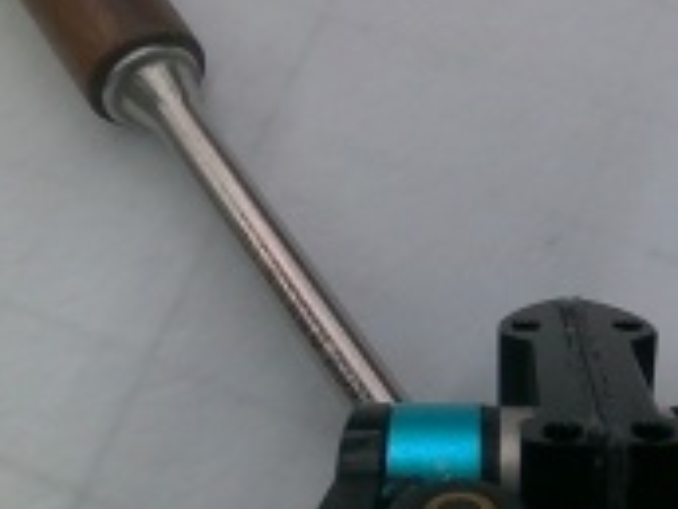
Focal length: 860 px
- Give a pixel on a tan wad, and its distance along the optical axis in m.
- I'd need a view that shows the tan wad, and this one doesn't.
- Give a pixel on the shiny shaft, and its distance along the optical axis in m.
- (x=250, y=226), 0.122 metres
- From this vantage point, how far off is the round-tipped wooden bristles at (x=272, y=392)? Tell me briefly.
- I don't see the round-tipped wooden bristles anywhere in the frame.
